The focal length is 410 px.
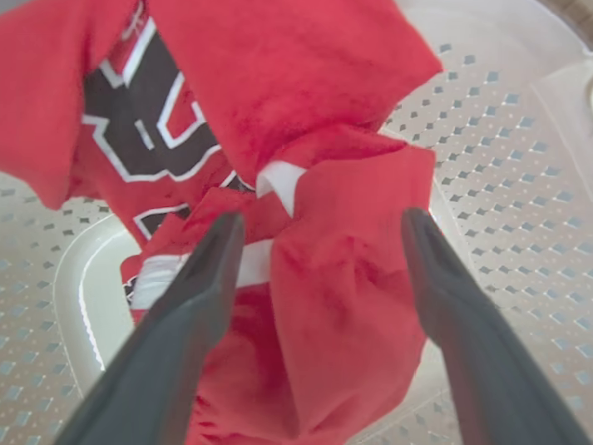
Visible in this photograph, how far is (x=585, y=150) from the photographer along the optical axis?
17.3cm

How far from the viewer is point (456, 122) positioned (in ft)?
0.770

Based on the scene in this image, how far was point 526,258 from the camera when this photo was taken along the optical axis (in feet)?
0.774

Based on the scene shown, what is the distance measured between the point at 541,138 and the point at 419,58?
0.310ft

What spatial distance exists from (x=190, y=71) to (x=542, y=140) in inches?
6.58

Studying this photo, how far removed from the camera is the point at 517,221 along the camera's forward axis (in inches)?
9.16

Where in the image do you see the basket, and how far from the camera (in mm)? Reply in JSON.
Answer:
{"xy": [551, 184], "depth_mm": 199}

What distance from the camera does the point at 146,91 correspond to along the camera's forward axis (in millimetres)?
138

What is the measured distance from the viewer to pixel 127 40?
129 millimetres

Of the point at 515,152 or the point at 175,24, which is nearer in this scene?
the point at 175,24

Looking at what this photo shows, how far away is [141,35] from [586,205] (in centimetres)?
20.2

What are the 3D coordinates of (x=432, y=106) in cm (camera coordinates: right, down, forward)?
(8.1, -6.9, 23.4)

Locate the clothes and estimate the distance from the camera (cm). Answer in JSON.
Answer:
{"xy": [302, 76], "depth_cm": 14.4}

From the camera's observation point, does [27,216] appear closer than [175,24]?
No

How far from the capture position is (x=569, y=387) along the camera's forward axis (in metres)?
0.209

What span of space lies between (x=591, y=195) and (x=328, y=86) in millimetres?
136

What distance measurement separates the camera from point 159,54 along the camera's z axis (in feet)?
0.441

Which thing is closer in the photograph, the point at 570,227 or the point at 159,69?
the point at 159,69

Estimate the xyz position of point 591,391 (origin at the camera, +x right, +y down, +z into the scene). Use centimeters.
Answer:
(14.9, 8.6, 19.6)
